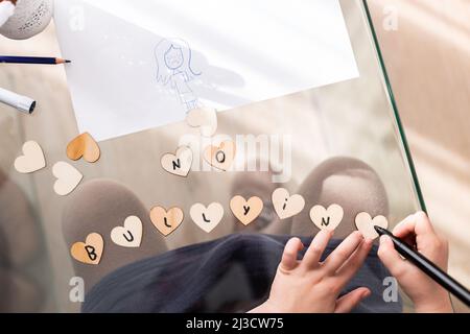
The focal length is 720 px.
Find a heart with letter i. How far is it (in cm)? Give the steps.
Location: (286, 203)
Opposite edges: (272, 195), (301, 210)
Span in the image = sqrt((301 - 272)^2 + (210 - 195)^2) = 33 px
Actual span: about 3.4 cm
Depth = focal length * actual span / span in the image = 720 * 3.4 / 33 = 74.2 cm
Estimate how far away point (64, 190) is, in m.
0.76
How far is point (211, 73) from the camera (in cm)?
77.1
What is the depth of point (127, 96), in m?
0.77
